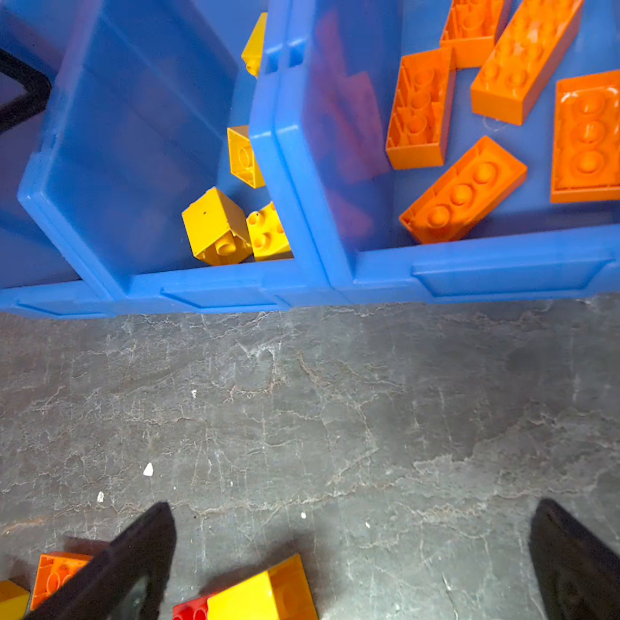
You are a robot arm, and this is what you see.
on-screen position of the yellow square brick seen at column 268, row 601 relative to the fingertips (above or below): below
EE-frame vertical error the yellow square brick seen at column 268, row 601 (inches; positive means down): 4.0
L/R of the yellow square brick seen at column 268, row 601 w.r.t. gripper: left
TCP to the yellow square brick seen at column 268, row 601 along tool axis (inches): 1.4
